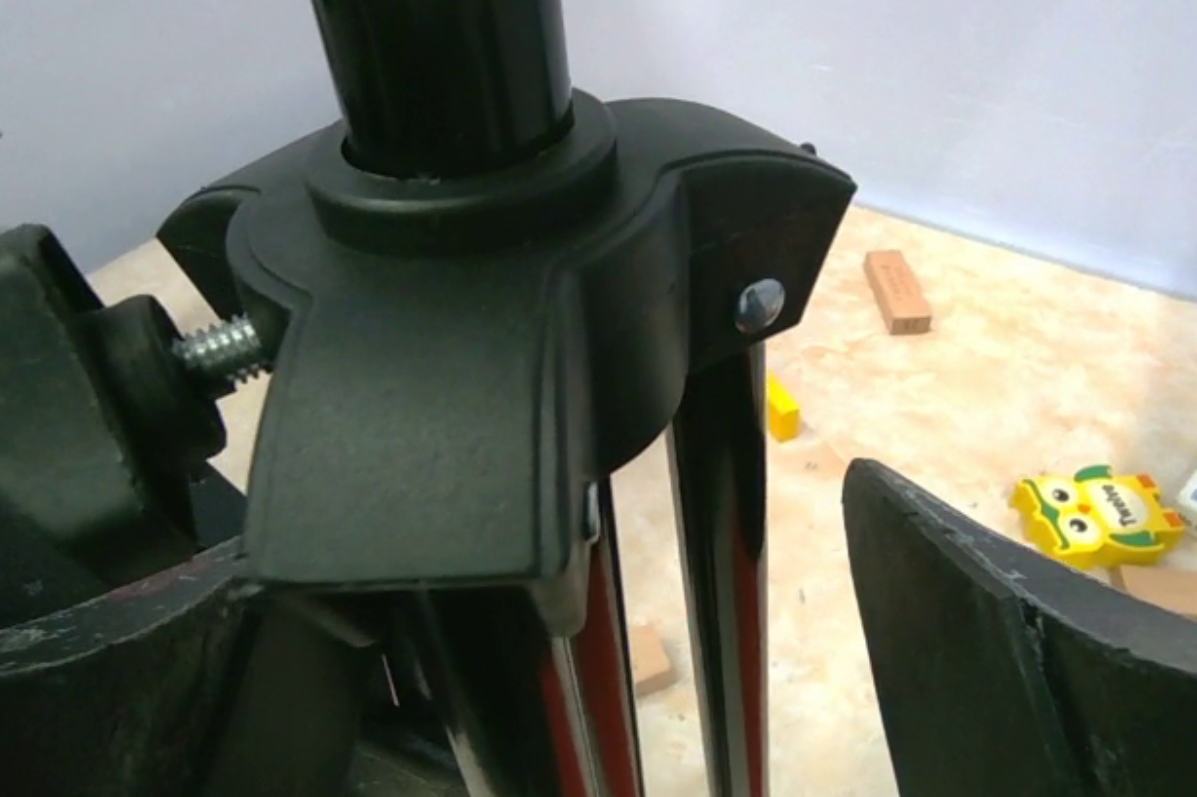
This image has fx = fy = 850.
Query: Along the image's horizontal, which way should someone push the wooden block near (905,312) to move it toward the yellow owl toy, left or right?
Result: right
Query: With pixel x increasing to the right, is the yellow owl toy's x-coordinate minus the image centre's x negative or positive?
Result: positive
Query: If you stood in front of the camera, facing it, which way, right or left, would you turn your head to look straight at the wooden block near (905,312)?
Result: left
